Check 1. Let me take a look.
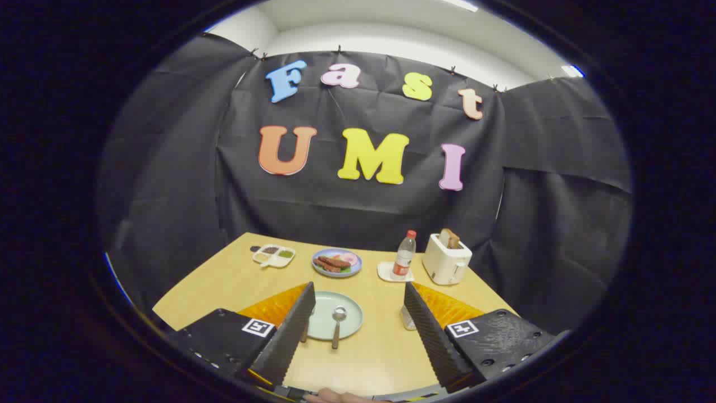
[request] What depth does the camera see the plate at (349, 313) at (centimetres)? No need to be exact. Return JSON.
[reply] {"value_cm": 41}
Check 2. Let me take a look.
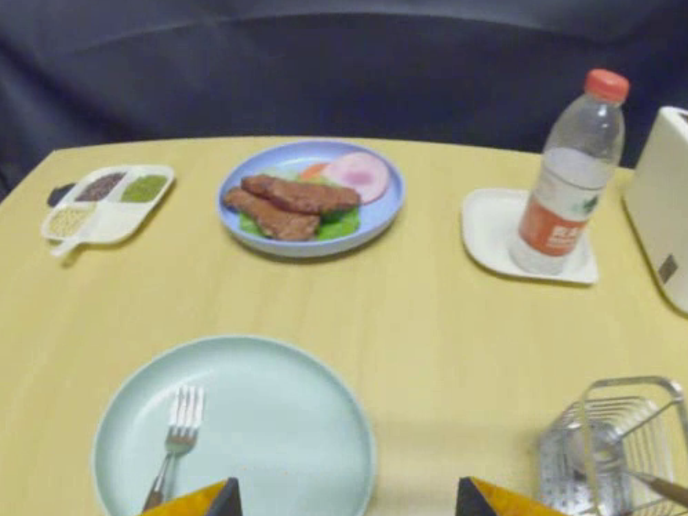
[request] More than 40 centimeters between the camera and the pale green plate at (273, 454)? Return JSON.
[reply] {"value": false}
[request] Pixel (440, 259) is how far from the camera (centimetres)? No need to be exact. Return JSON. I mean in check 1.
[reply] {"value_cm": 59}
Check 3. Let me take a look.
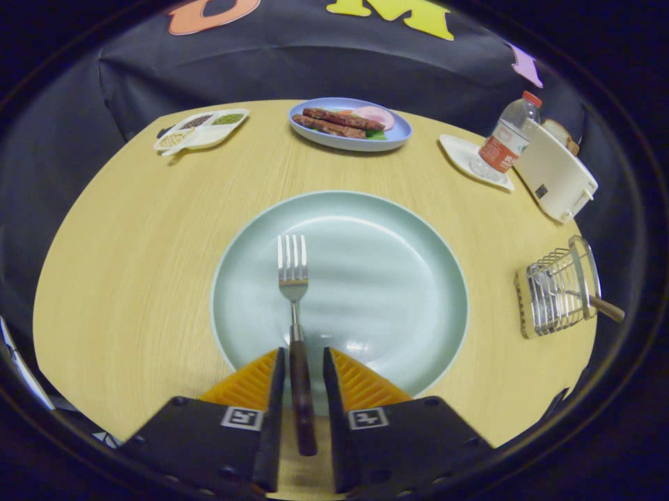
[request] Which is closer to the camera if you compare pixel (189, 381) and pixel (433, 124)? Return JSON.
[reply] {"value": "pixel (189, 381)"}
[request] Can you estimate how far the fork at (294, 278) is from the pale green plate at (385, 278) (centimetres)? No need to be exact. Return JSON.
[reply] {"value_cm": 8}
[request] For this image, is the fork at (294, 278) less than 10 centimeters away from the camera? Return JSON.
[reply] {"value": false}
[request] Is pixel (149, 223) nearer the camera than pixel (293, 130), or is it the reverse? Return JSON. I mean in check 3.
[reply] {"value": "pixel (149, 223)"}
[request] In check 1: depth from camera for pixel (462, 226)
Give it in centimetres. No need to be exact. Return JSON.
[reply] {"value_cm": 96}
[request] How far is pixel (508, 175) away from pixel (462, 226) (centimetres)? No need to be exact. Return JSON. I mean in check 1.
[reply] {"value_cm": 50}
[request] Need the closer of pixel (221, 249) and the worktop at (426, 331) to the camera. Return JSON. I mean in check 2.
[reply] {"value": "worktop at (426, 331)"}
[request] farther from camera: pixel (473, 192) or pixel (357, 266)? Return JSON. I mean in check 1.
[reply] {"value": "pixel (473, 192)"}
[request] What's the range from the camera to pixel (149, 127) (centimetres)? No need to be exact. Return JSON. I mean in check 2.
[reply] {"value_cm": 75}
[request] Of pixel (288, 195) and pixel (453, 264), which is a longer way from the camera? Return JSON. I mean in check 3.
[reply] {"value": "pixel (288, 195)"}
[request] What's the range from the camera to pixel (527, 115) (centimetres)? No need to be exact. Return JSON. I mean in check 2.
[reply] {"value_cm": 66}
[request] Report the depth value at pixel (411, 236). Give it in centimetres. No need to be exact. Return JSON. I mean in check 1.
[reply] {"value_cm": 58}
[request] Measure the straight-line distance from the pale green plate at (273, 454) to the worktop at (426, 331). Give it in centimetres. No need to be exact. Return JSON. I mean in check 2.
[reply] {"value_cm": 17}
